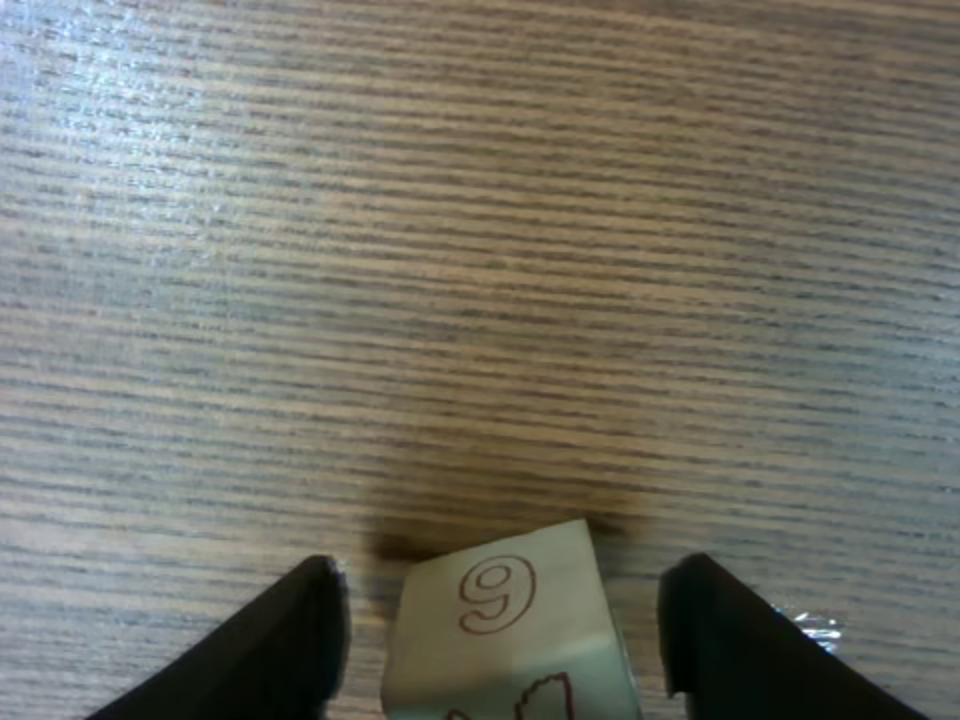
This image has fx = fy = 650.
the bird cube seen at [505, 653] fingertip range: 15 millimetres
